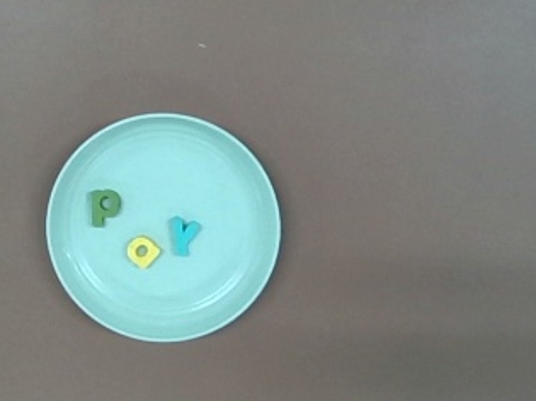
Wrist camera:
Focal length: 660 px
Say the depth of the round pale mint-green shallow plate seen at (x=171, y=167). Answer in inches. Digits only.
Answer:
22.4
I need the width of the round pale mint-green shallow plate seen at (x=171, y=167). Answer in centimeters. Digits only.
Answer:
19.9
